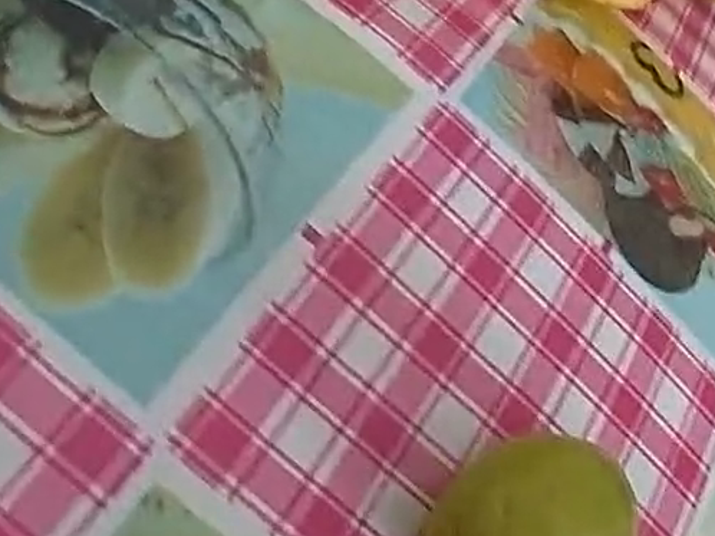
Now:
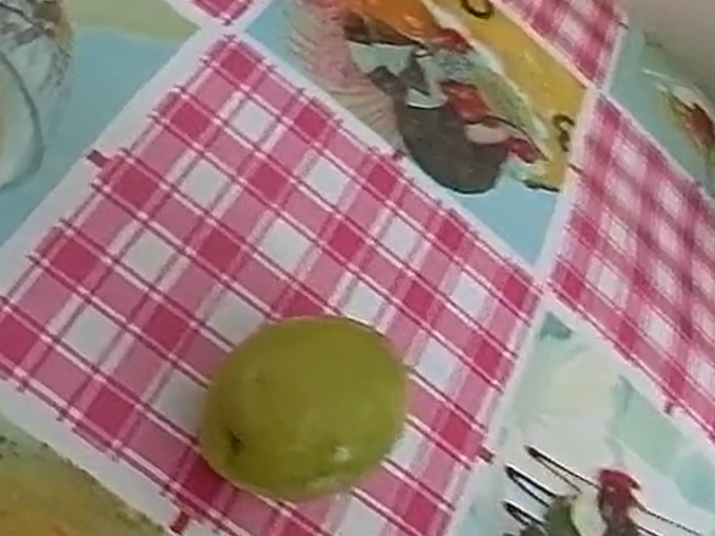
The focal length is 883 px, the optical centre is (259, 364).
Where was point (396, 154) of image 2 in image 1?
[606, 246]
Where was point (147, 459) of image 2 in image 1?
out of view
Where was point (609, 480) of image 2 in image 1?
out of view
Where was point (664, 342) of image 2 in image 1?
out of view
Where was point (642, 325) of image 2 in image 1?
out of view
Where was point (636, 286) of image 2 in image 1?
out of view
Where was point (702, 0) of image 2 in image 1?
out of view
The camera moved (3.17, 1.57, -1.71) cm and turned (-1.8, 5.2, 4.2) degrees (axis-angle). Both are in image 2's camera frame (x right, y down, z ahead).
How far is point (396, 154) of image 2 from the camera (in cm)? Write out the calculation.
Match in image 1: (606, 246)
Lens distortion: too large to triangulate
Estimated depth ≈ 25.5 cm
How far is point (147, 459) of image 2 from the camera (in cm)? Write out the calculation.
Match in image 1: out of view, so can't triangulate
Estimated depth ≈ 19.0 cm
